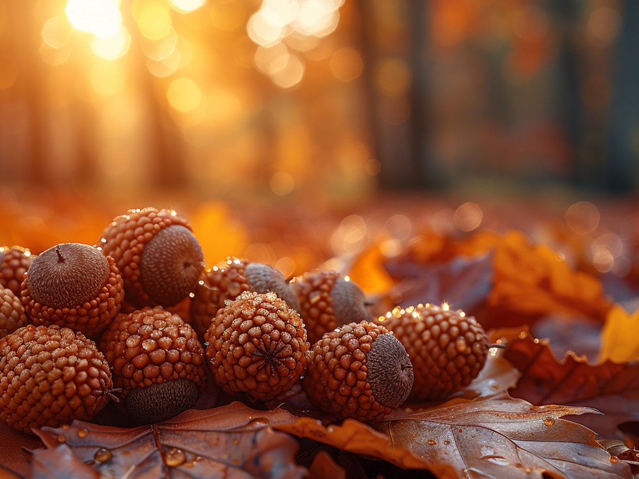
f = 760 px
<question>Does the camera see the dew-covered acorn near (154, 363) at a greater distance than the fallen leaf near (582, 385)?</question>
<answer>nope</answer>
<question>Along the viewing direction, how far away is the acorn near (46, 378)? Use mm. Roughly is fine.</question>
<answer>That's 134 mm.</answer>
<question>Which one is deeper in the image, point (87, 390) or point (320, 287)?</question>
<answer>That's point (320, 287).</answer>
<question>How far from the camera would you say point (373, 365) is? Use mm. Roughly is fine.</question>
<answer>It's roughly 141 mm from the lens.</answer>
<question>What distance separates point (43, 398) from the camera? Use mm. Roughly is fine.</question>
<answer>134 mm or so.</answer>
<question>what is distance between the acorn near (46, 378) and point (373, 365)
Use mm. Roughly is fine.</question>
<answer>The distance is about 59 mm.</answer>
